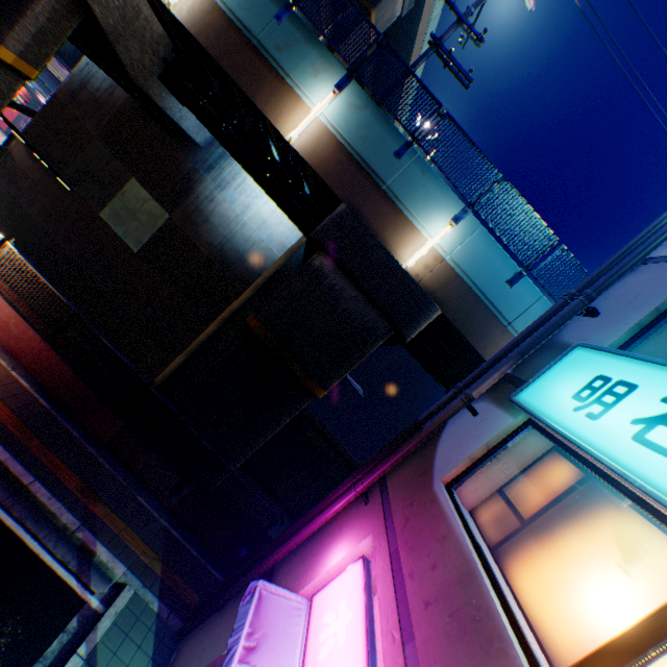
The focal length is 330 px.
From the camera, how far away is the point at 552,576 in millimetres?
3523

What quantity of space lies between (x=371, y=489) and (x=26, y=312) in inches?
390

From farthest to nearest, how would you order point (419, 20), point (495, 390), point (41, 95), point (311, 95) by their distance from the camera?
1. point (419, 20)
2. point (41, 95)
3. point (311, 95)
4. point (495, 390)

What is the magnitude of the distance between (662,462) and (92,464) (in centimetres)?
1073

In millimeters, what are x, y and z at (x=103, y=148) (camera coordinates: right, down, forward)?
(-13049, -10504, 18938)

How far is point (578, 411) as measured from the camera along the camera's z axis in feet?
13.3

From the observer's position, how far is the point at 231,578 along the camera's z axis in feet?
22.9

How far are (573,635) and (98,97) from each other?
27.0 metres

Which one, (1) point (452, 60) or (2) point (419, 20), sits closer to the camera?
(1) point (452, 60)

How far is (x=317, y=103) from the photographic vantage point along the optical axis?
32.0 feet

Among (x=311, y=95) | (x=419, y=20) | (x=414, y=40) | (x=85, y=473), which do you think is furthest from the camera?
(x=414, y=40)

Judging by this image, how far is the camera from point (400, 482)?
5844mm

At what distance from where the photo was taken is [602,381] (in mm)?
4125

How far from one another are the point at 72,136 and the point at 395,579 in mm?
25824

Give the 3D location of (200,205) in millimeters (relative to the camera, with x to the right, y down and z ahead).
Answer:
(-7583, -7285, 19031)

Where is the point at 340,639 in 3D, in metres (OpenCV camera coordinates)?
(0.09, 3.84, 4.19)

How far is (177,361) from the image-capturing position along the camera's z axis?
2092cm

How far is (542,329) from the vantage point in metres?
5.64

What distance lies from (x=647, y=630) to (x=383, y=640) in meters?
2.47

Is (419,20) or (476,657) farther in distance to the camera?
(419,20)

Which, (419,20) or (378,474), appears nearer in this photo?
(378,474)

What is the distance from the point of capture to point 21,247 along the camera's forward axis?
19.9 m

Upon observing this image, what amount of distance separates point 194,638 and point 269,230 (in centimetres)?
1716
